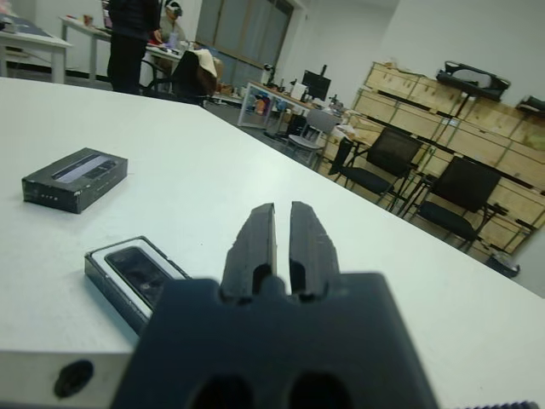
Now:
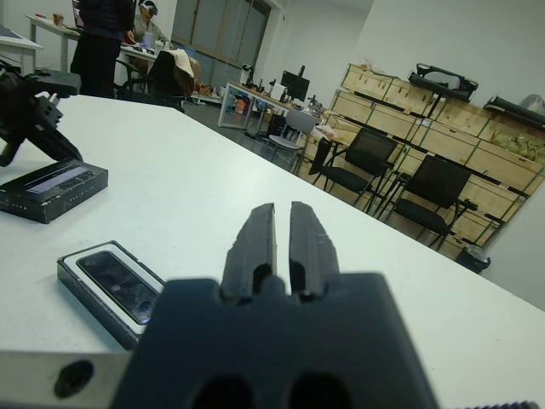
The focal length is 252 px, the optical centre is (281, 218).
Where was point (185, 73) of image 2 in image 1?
[208, 73]
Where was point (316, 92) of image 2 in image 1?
[337, 91]
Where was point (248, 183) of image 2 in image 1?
[273, 181]
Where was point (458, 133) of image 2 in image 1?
[488, 133]
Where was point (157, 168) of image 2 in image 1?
[183, 164]
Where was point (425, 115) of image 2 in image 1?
[453, 114]
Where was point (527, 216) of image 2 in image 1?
out of view
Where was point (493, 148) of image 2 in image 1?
[525, 150]
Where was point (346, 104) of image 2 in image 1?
[368, 103]
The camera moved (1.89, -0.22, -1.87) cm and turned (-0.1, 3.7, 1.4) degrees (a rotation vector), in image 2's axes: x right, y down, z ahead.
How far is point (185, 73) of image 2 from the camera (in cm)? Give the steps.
Match in image 1: (208, 73)
Lens distortion: small
Corrected for the turn = (208, 73) rotated by (0.1, -3.7, -1.4) degrees = (186, 71)
Parallax in y = 71 - 73 = -2 px, too small to triangulate
Depth ≈ 224.8 cm
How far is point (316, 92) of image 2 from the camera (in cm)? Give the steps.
Match in image 1: (337, 91)
Lens distortion: small
Corrected for the turn = (337, 91) rotated by (0.1, -3.7, -1.4) degrees = (317, 91)
Parallax in x = 317 - 316 = 1 px, too small to triangulate
Depth ≈ 398.7 cm
